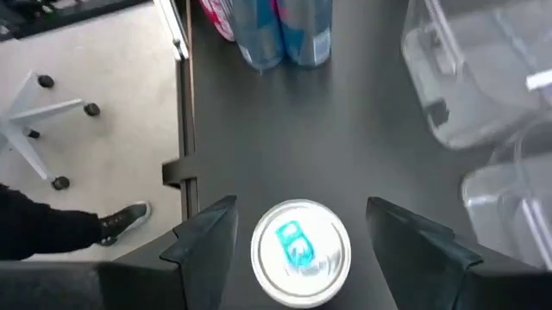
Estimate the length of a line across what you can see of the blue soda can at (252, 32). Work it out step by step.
True span ≈ 4.8 cm
Edge pixels: (235, 36), (279, 27)
Span in pixels = √((279 - 235)² + (36 - 27)²) = 45 px
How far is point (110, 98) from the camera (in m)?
1.47
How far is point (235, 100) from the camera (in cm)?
34.1
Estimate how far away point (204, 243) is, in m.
0.07
